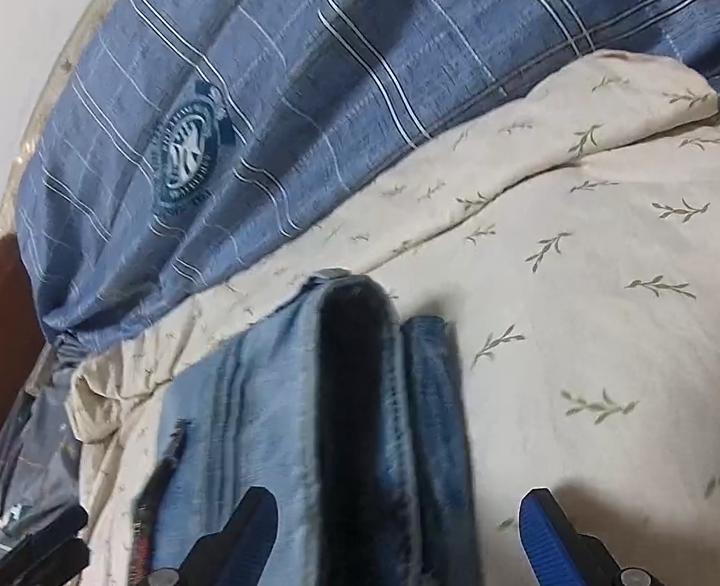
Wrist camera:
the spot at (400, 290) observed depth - 25.1 cm
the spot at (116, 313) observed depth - 59.9 cm
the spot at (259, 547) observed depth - 9.2 cm
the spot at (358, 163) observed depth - 36.6 cm
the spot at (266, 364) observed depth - 16.9 cm
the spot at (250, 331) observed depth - 19.1 cm
